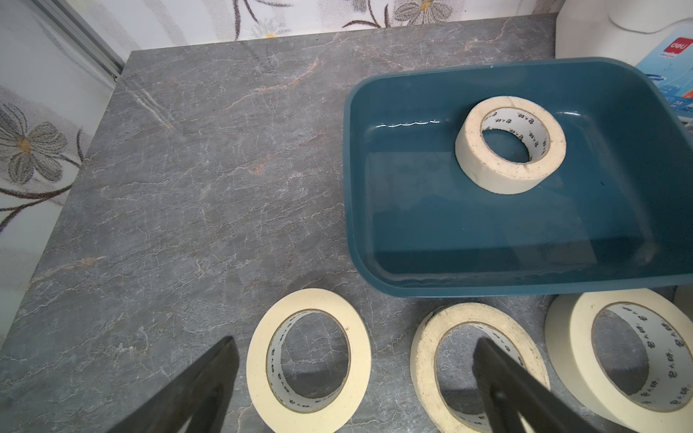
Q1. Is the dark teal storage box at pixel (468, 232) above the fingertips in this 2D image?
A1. Yes.

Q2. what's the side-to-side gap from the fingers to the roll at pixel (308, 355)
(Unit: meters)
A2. 0.047 metres to the left.

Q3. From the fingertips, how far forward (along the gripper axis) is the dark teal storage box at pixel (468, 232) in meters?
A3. ~0.185 metres.

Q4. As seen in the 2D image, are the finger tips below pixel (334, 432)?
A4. No.

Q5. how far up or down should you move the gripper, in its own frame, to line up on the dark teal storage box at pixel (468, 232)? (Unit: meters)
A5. 0.061 metres down.

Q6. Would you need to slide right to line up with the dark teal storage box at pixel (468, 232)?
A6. Yes.

